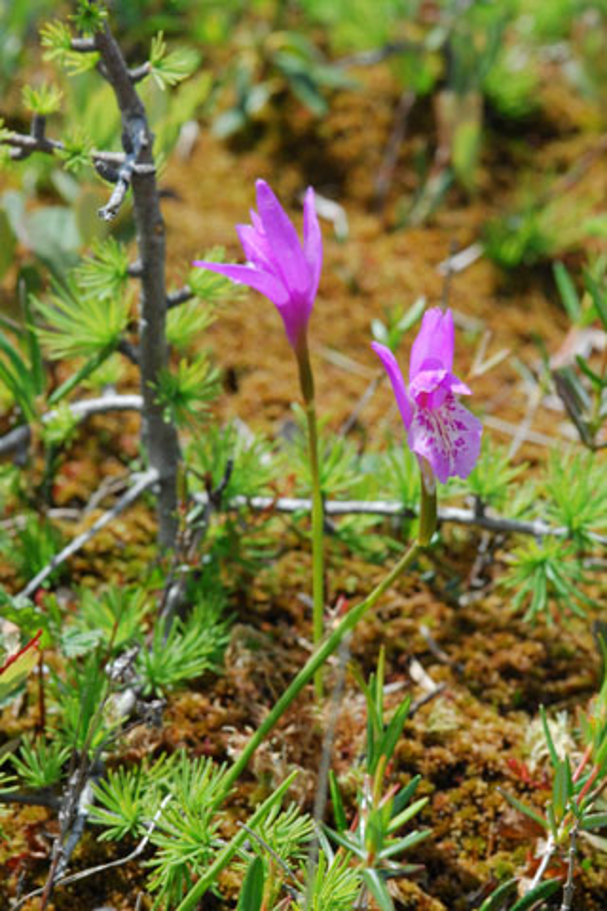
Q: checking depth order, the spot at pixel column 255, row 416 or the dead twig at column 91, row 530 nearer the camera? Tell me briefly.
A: The dead twig at column 91, row 530, it seems.
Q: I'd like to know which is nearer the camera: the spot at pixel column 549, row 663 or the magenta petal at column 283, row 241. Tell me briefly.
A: It's the magenta petal at column 283, row 241.
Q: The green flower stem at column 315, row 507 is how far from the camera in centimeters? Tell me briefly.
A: 41.3 centimetres or so.
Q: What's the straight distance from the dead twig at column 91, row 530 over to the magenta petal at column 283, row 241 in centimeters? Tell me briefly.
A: It's about 12.9 centimetres.
